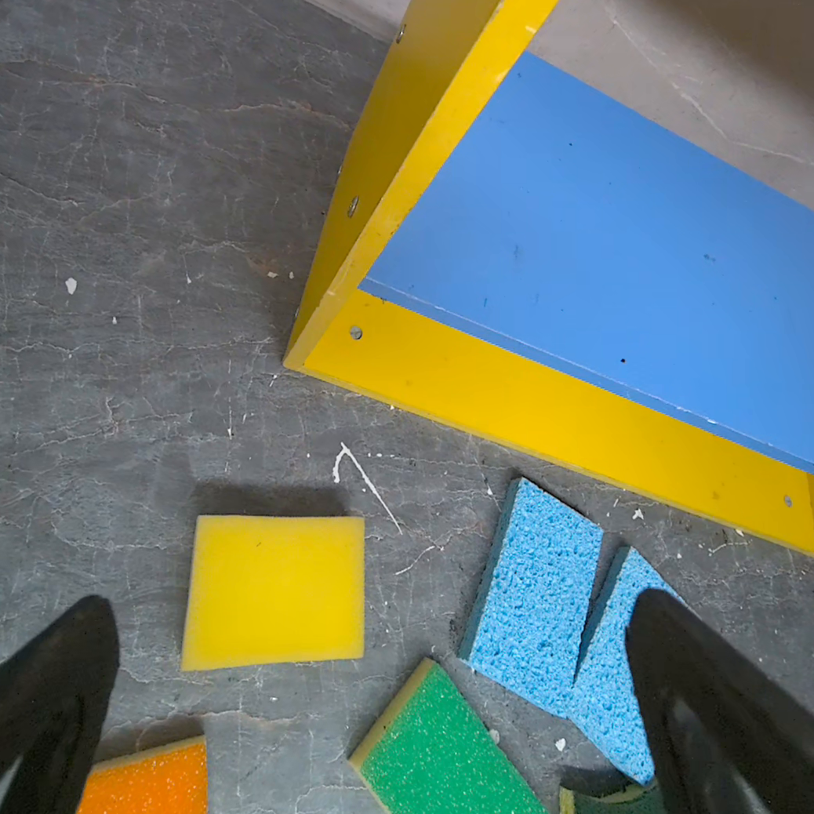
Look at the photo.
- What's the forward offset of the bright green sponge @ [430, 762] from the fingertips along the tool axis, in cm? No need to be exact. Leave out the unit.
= 10
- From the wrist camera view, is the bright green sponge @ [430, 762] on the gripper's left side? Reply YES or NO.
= NO.
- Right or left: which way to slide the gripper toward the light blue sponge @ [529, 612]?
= right
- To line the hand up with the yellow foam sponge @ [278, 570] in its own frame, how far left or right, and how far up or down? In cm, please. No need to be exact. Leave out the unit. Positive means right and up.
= -5, -16
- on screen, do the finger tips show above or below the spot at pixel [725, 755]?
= Above.
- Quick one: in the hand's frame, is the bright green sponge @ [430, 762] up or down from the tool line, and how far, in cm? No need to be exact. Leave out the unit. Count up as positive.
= -25
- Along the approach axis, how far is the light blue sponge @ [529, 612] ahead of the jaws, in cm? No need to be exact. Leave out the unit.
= 18
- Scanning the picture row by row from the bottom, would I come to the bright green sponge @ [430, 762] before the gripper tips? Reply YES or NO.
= YES.
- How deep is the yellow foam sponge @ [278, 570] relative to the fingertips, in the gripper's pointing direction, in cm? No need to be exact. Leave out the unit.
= 15
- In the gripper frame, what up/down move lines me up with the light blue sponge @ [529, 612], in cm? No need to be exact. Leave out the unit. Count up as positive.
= -23
